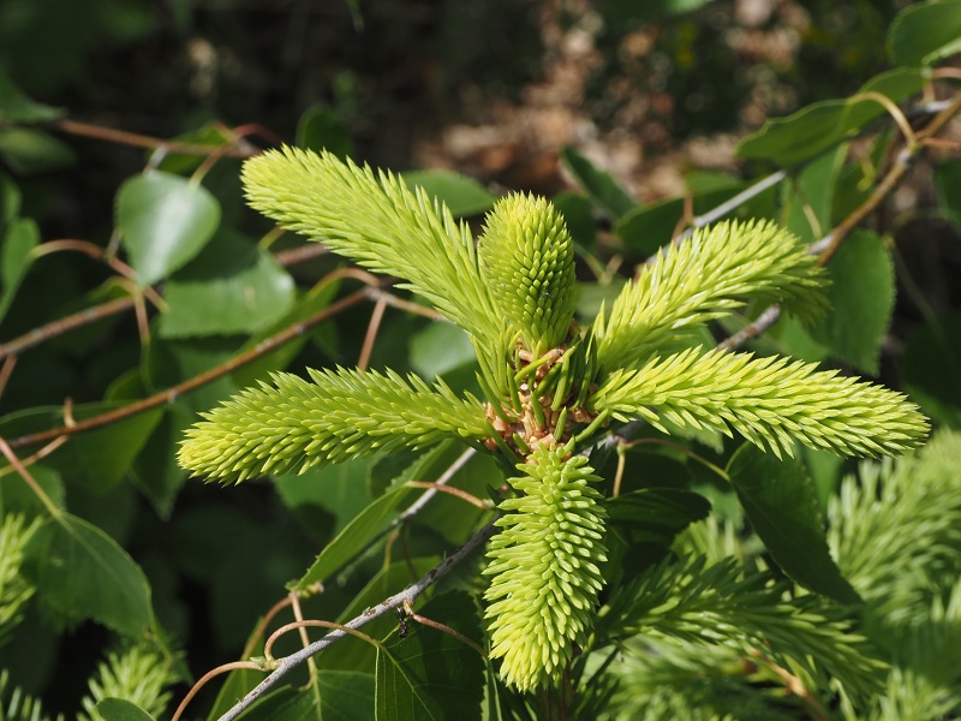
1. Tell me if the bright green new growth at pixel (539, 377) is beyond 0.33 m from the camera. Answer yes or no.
No.
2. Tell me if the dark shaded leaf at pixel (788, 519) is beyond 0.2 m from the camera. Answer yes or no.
Yes.
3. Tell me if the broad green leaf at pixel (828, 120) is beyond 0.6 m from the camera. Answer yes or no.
No.
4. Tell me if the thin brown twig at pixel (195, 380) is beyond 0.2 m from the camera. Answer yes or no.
Yes.
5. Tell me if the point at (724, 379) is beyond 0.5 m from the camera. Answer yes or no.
No.
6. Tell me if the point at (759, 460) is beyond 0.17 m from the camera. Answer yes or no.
Yes.
